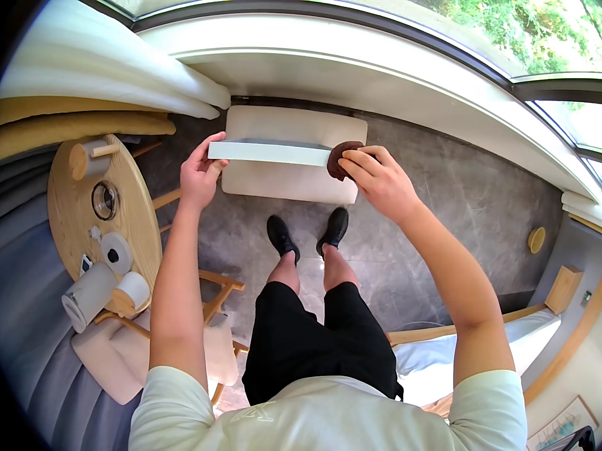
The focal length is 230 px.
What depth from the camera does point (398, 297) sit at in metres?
1.420

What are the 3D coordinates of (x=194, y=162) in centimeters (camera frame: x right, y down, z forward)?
(-19.1, -11.0, 37.1)

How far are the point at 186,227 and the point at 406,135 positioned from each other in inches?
46.07

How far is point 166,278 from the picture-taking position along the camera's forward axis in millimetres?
343

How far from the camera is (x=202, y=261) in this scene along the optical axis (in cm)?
135.2

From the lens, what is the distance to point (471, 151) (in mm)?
1082

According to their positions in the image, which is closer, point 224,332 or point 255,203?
point 224,332

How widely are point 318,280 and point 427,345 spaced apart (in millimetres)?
750

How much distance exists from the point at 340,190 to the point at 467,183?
38.79 inches

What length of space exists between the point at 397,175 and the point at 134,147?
4.395 feet

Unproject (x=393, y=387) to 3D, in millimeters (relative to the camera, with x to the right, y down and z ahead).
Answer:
(243, 452, 485)

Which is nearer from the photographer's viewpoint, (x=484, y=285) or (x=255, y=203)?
(x=484, y=285)

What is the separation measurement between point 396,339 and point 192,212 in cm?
125.0

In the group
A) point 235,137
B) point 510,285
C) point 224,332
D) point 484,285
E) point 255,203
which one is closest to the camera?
point 484,285

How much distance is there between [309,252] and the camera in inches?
49.96

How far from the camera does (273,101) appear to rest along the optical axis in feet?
3.269

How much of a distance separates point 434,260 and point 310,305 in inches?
46.58

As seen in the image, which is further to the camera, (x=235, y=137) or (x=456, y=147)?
(x=456, y=147)

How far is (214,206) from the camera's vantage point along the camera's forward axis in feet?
4.004

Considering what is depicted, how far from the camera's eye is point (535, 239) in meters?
1.213

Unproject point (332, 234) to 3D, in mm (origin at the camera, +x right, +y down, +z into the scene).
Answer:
(155, 43, 1150)

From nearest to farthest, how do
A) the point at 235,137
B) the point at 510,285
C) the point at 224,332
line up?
the point at 235,137, the point at 224,332, the point at 510,285

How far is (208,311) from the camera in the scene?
0.987 m
